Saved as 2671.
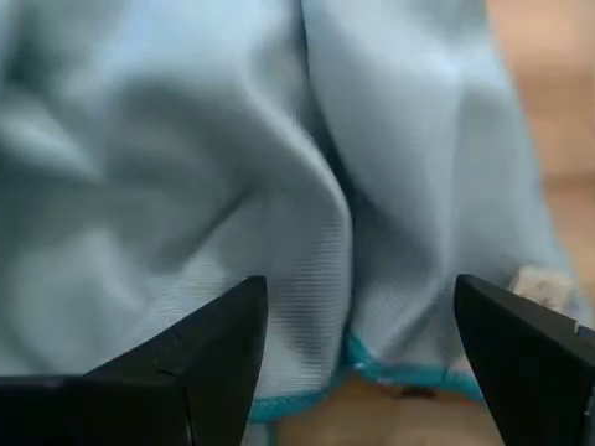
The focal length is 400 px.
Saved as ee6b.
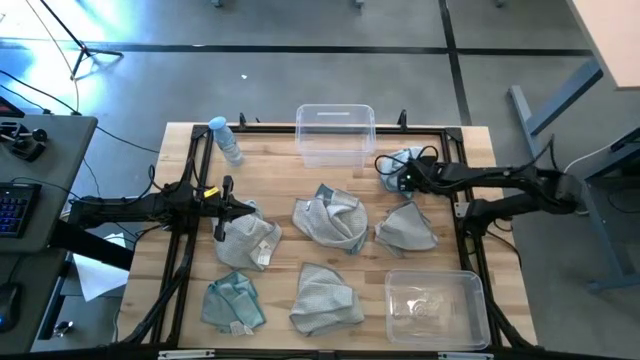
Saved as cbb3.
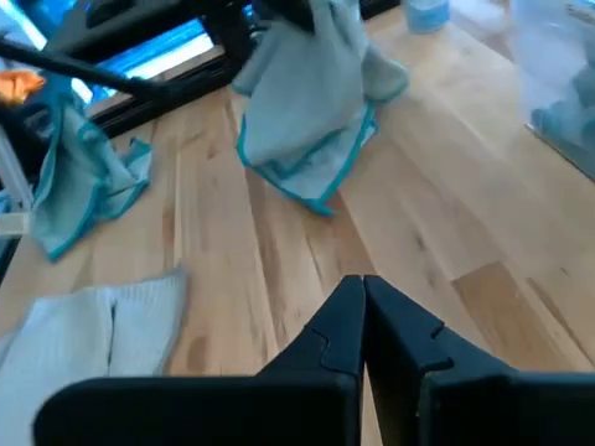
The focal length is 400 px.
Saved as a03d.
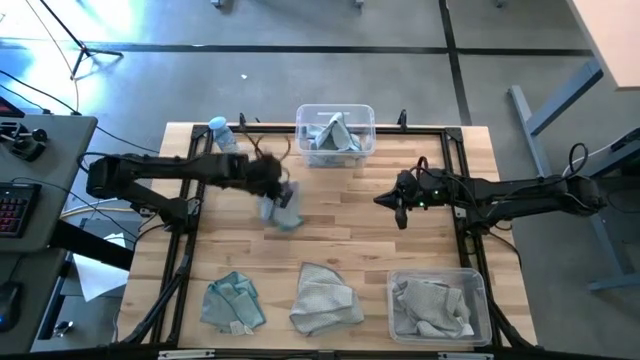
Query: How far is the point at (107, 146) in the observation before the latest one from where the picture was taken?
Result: 0.512 m
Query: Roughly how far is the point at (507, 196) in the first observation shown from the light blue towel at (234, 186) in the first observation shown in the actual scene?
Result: 0.074 m
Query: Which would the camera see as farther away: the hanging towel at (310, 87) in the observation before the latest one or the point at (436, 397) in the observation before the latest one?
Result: the hanging towel at (310, 87) in the observation before the latest one
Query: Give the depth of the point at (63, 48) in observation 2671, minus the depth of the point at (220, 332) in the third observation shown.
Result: -0.217 m
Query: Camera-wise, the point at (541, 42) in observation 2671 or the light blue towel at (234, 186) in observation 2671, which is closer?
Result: the light blue towel at (234, 186) in observation 2671
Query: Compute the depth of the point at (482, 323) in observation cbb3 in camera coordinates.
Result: 0.248 m
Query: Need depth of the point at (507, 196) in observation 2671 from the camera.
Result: 0.104 m
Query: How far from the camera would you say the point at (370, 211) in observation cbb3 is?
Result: 0.348 m
